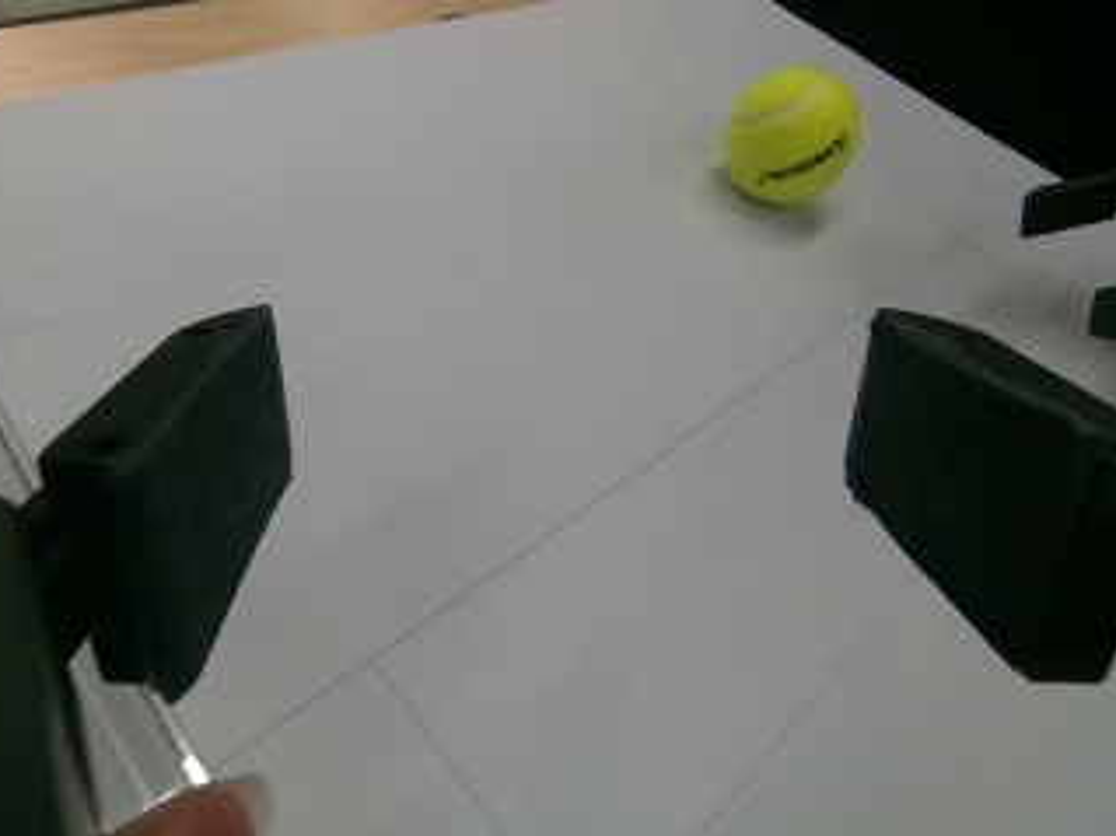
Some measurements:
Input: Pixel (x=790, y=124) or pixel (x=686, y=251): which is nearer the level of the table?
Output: pixel (x=686, y=251)
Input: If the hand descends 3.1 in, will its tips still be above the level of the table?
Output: Yes
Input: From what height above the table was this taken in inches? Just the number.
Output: 8.4
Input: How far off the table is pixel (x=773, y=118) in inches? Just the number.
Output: 2.0
